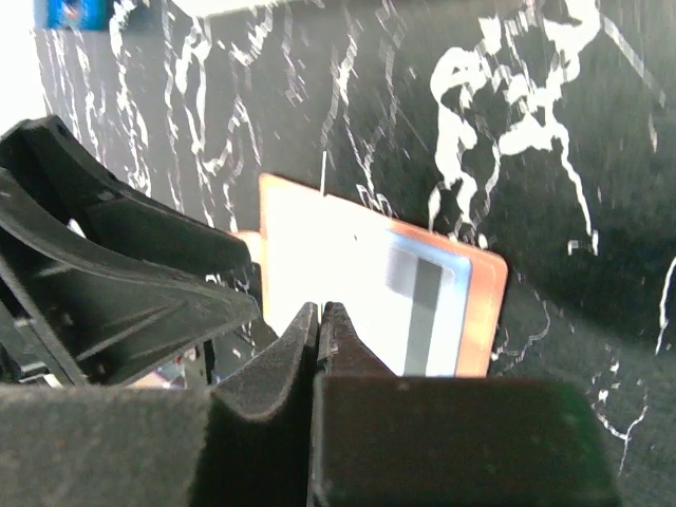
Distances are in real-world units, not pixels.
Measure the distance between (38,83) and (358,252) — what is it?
21.27 inches

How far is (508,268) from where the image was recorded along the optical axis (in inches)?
7.21

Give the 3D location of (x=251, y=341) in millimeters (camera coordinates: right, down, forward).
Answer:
(-66, 68, 353)

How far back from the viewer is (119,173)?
0.45m

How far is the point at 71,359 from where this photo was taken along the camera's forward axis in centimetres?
18.9

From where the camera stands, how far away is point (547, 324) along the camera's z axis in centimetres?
17.8

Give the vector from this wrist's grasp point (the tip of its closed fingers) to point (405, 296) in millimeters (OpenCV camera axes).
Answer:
(37, 1, 65)

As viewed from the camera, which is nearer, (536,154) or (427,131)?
(536,154)

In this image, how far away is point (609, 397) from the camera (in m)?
0.17

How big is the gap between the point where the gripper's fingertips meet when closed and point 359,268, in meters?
0.09

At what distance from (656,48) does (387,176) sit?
11.2cm

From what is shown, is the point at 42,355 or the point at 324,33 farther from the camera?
the point at 324,33

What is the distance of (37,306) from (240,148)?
0.511 ft

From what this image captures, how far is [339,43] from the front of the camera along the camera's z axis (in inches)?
8.43

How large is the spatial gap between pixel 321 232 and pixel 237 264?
0.177 ft

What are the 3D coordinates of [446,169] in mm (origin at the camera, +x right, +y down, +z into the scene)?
(45, -35, 192)

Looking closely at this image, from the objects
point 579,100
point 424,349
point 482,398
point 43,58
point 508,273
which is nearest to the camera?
point 482,398

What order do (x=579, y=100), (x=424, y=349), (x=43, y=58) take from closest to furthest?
(x=579, y=100) < (x=424, y=349) < (x=43, y=58)

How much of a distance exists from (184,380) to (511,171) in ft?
1.33

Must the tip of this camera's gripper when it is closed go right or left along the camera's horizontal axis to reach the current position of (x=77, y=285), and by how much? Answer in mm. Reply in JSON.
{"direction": "left", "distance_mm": 102}

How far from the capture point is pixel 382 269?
0.22 meters

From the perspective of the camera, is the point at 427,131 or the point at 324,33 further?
the point at 324,33

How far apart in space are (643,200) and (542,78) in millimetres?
52

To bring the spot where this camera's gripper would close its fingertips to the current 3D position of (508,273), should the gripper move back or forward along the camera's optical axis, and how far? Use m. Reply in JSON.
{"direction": "forward", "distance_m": 0.034}

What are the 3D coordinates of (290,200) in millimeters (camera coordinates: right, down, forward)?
(-27, -30, 262)

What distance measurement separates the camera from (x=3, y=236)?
0.533ft

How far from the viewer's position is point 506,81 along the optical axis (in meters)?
0.16
